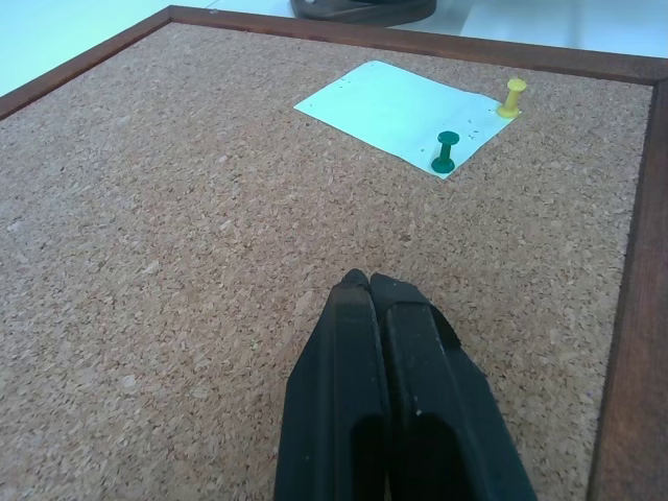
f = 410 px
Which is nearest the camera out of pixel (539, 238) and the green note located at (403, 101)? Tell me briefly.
pixel (539, 238)
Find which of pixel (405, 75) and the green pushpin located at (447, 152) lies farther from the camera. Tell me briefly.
Pixel (405, 75) lies farther out.
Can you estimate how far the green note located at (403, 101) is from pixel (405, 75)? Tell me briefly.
Roughly 2.1cm in a straight line.
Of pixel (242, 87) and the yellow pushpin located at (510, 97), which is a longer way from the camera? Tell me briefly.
The farther one is pixel (242, 87).
